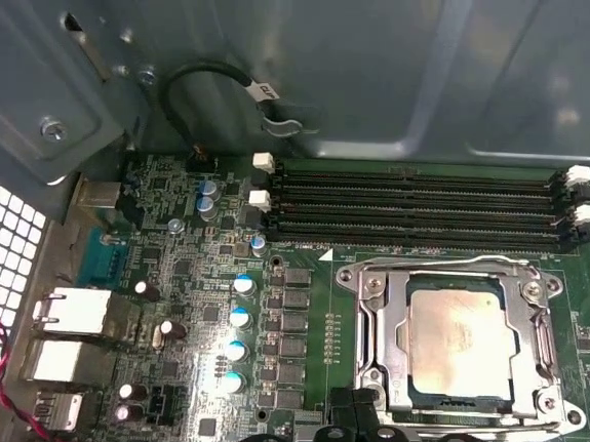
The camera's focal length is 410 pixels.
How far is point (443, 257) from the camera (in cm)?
18.8
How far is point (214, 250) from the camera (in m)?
0.19
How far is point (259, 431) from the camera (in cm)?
16.2
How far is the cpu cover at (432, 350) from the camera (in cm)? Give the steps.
Actual size ≈ 8.2 cm
Edges: (356, 352), (553, 347)
Size in the image = √((553 − 356)² + (352 − 347)²) = 197 px
Depth = focal length × actual size / size in the image = 410 × 8.2 / 197 = 17.1 cm
